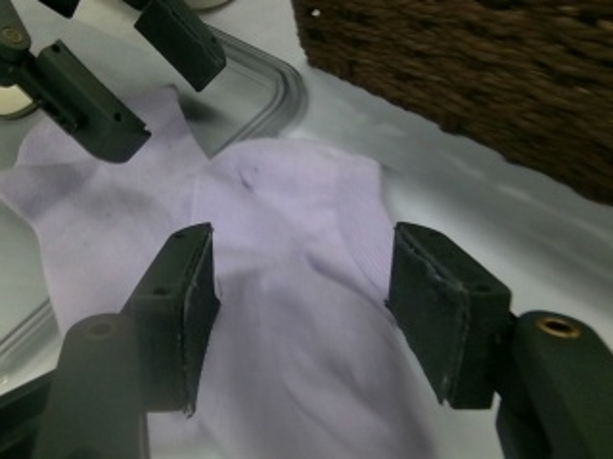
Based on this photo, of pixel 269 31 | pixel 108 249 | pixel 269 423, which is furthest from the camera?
pixel 269 31

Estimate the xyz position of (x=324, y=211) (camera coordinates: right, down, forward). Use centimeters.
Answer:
(0.6, -0.7, 15.4)

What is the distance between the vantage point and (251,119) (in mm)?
194

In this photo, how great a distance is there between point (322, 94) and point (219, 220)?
0.271 ft

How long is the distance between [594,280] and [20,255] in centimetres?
22.0

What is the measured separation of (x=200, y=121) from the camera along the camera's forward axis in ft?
0.651

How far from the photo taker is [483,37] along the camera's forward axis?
13.9 cm

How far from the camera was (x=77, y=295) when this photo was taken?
15.6 cm

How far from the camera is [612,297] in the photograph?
136 millimetres

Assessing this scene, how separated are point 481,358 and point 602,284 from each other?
0.089 m

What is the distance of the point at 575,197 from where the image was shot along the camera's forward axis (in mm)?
154

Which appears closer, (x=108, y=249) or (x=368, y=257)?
(x=368, y=257)

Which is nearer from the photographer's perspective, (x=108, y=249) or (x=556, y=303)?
(x=556, y=303)

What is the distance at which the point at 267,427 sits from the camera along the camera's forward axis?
12.4cm

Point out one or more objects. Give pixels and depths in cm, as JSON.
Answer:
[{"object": "brown wicker basket", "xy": [533, 87], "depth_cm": 14.0}]

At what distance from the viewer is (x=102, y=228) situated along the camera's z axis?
17.3 centimetres

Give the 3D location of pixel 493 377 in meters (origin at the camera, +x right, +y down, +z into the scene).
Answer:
(0.032, 0.026, 0.075)

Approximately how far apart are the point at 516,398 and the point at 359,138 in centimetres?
13.0
